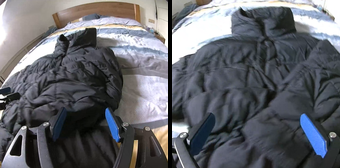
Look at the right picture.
1. checking depth order, point (314, 33) or the black puffer jacket @ (246, 74) nearer the camera?
Options: point (314, 33) | the black puffer jacket @ (246, 74)
the black puffer jacket @ (246, 74)
2. distance from camera to point (258, 118)?
Options: 16.1 centimetres | 7.6 centimetres
16.1 centimetres
3. Camera distance of point (321, 25)?
Options: 29.7 centimetres | 16.9 centimetres | 52.0 centimetres | 9.7 centimetres
52.0 centimetres
